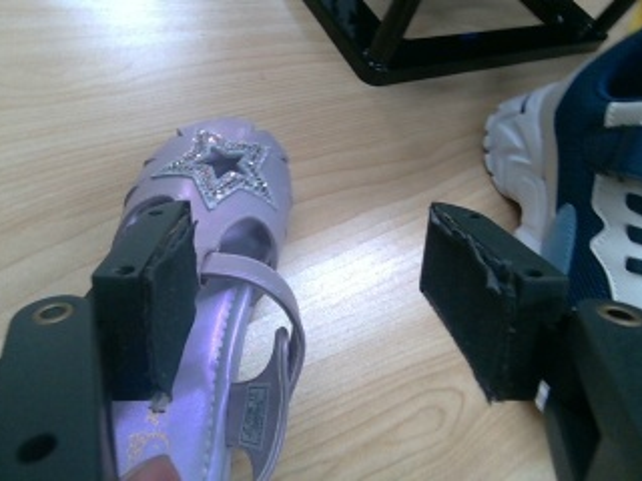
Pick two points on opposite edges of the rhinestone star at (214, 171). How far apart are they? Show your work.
True span ~ 3.9 cm
Endpoints: (171, 160), (268, 185)
Apparent span = sqrt((268 - 171)**2 + (185 - 160)**2) = 100 px
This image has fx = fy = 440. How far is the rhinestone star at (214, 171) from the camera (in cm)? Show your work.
Distance = focal length * true span / apparent span = 440 * 3.9 / 100 = 17.2 cm
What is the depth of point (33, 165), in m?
0.204
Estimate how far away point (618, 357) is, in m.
0.061
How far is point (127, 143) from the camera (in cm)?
22.3
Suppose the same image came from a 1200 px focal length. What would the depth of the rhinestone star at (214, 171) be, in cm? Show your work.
Distance = focal length * true span / apparent span = 1200 * 3.9 / 100 = 46.8 cm
